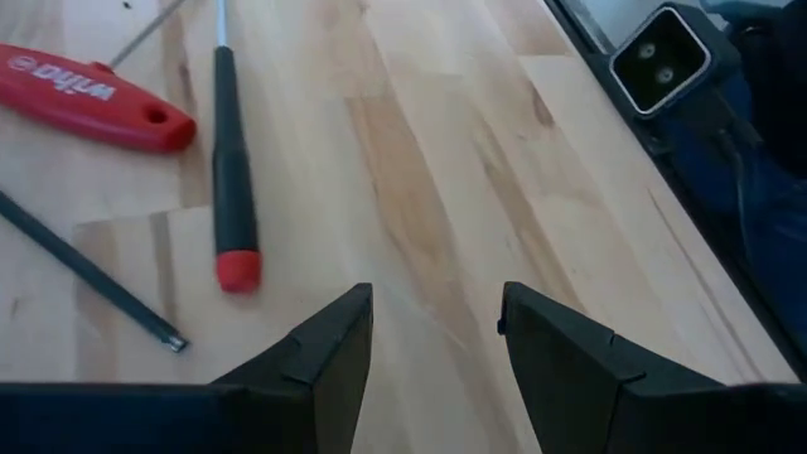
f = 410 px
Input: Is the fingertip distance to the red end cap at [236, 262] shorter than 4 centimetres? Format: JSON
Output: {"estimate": false}
